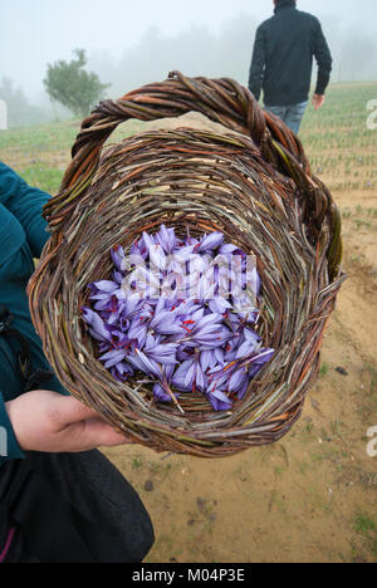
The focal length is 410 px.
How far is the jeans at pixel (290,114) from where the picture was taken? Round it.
308cm
